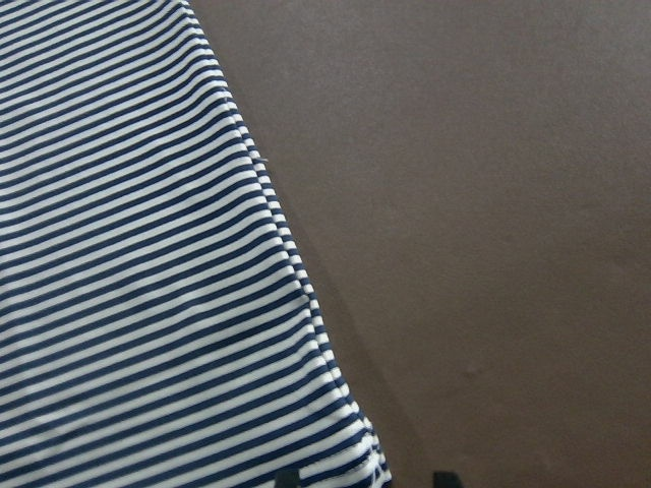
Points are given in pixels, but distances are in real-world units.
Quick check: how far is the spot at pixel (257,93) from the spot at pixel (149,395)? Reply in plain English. The Euclidean distance from the spot at pixel (257,93) to the spot at pixel (149,395) measures 0.133m.
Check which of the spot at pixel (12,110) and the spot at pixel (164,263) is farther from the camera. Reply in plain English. Depth comparison of the spot at pixel (12,110) and the spot at pixel (164,263): the farther is the spot at pixel (12,110).
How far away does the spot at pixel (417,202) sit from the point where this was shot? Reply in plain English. The distance from the camera to the spot at pixel (417,202) comes out to 0.186m.
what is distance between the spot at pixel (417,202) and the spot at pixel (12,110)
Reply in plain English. In the real scene, the spot at pixel (417,202) and the spot at pixel (12,110) are separated by 0.192m, point to point.
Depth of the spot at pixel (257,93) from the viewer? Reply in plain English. The range from the camera to the spot at pixel (257,93) is 0.208m.
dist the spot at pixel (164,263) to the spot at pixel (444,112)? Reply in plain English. In the real scene, the spot at pixel (164,263) and the spot at pixel (444,112) are separated by 0.130m, point to point.
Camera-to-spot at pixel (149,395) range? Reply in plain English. The spot at pixel (149,395) is at a depth of 0.177m.
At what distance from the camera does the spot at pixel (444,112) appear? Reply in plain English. The spot at pixel (444,112) has a depth from the camera of 0.195m.
